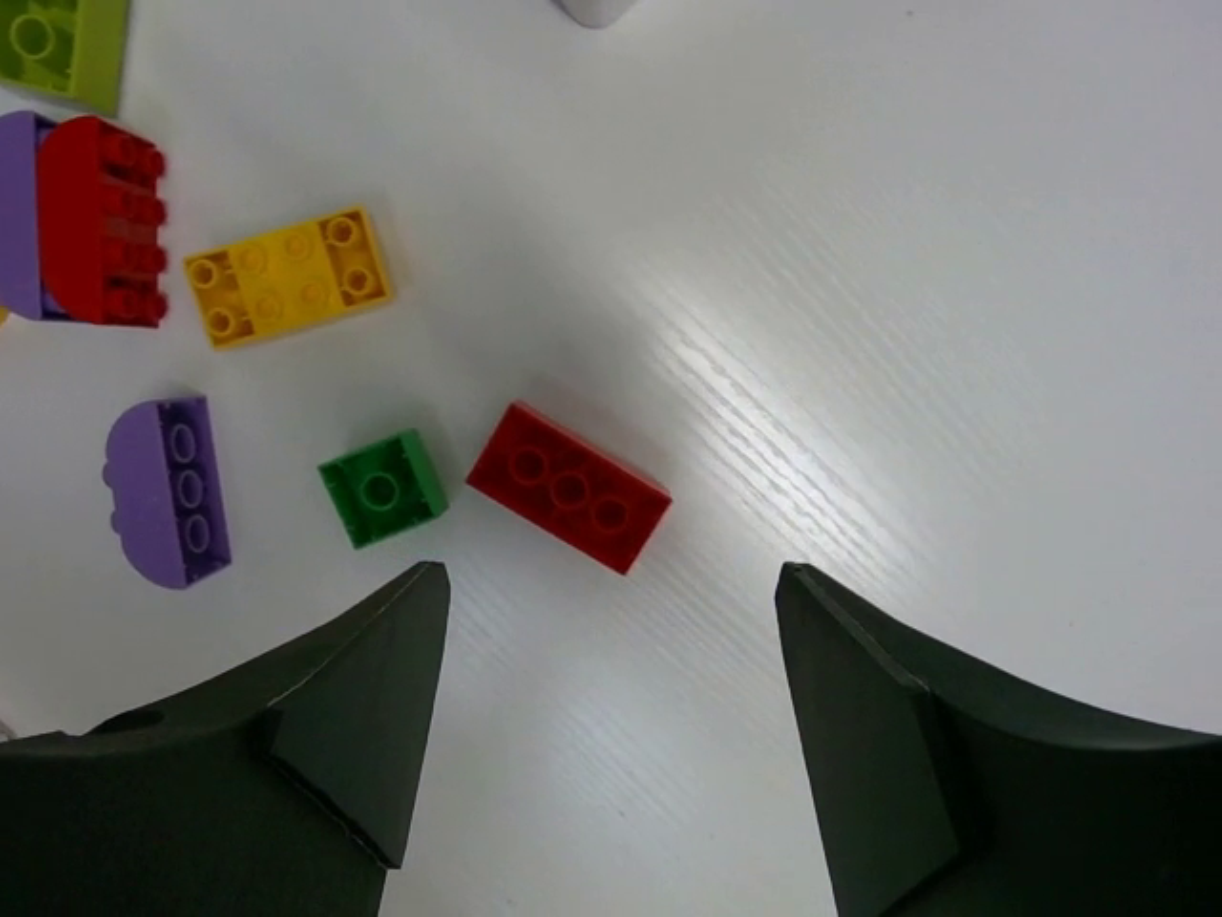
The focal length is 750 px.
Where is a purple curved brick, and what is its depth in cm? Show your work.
Location: (163, 478)
Opposite edges: (149, 401), (178, 588)
Size in pixels = sqrt((178 - 149)^2 + (588 - 401)^2) = 189 px
True size: about 6.2 cm
Distance = focal length * true size / size in pixels = 750 * 6.2 / 189 = 24.6 cm
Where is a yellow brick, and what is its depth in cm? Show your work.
Location: (294, 277)
Opposite edges: (199, 307), (378, 252)
Size in pixels = sqrt((378 - 199)^2 + (307 - 252)^2) = 187 px
True size: about 6.2 cm
Distance = focal length * true size / size in pixels = 750 * 6.2 / 187 = 24.9 cm
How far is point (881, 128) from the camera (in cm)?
25.8
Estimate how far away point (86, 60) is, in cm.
23.6
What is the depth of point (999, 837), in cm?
6.4
